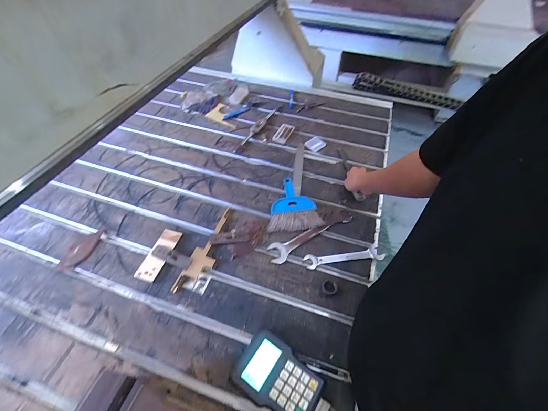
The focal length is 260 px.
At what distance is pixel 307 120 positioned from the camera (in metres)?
0.987

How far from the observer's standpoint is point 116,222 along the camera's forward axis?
2.240 feet

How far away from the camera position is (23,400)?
44.9cm

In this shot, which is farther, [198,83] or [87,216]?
[198,83]

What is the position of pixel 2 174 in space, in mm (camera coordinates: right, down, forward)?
(-316, -36, 302)

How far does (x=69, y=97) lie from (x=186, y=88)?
871mm

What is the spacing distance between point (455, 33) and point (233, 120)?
5.425ft

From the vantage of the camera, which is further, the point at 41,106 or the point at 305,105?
the point at 305,105

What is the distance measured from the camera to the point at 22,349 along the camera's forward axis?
19.55 inches

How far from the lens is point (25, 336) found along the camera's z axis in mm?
511

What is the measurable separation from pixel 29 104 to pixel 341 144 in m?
0.796

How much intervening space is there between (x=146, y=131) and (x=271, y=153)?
1.506 feet

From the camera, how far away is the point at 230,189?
0.769 metres

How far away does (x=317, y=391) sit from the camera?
1.430 ft

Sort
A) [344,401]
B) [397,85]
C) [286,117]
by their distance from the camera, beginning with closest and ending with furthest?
[344,401] → [286,117] → [397,85]

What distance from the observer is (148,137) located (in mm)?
901

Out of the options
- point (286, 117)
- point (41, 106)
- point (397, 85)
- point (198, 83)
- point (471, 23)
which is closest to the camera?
point (41, 106)

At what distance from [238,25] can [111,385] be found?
837 millimetres

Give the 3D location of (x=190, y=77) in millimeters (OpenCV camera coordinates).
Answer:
(-365, -560, 1136)

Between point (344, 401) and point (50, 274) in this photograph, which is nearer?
point (344, 401)

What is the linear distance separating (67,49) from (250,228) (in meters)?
0.476

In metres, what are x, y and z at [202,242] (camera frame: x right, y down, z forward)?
(-0.185, 0.096, 0.675)

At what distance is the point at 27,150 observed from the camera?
321mm
